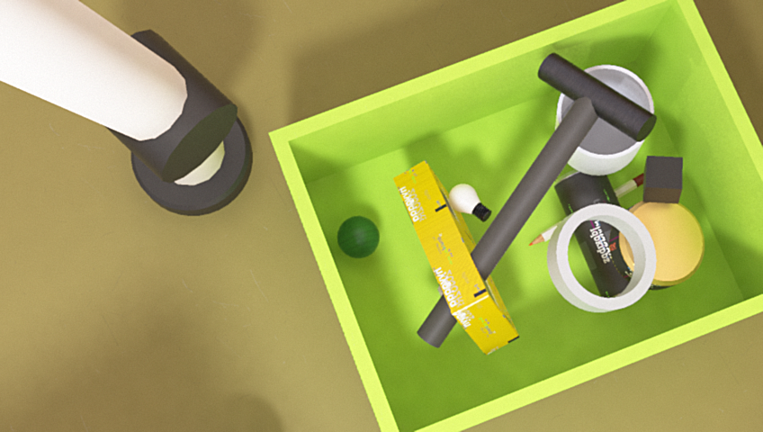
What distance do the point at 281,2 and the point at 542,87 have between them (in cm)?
29.3

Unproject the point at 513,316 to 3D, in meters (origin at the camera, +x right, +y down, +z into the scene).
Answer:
(0.132, 0.100, 1.112)

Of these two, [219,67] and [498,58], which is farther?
[219,67]

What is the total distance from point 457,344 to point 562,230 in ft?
0.596

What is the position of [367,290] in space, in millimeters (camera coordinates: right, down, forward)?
(-14, 75, 1118)

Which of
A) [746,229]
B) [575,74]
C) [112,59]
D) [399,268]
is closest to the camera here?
[112,59]

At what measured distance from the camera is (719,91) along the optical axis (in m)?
0.987

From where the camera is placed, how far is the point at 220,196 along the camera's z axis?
1107 millimetres

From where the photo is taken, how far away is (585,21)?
1000mm

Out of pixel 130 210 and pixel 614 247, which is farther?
pixel 130 210

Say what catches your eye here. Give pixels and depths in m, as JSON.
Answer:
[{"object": "can", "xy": [668, 240], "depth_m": 1.043}, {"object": "ball", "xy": [358, 237], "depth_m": 1.087}]

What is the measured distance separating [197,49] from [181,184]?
0.521 ft

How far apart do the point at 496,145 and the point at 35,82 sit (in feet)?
1.849

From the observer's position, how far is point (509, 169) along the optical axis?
1.144 m

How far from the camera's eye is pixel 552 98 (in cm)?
116.0

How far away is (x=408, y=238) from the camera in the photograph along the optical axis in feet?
3.705

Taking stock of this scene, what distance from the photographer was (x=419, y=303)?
3.659ft

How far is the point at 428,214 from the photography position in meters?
1.025
